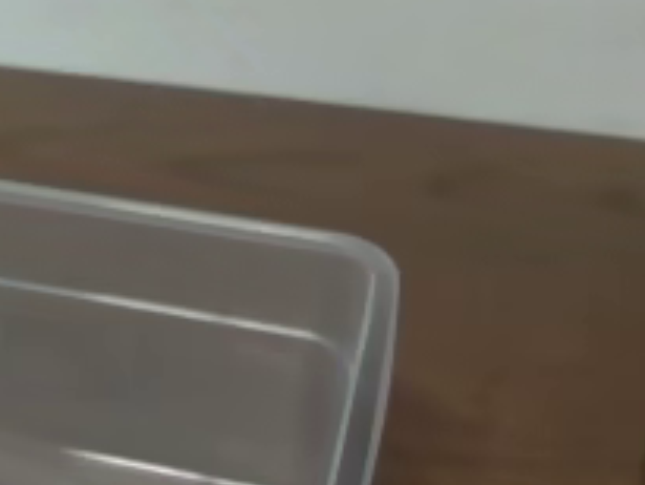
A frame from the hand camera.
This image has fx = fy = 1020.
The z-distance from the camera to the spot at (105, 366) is 12.9 inches.
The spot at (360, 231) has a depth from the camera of 19.6 inches.
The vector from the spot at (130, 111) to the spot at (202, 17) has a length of 2.9 inches.
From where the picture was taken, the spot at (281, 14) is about 23.7 inches away.
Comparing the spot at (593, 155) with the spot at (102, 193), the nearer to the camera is the spot at (102, 193).
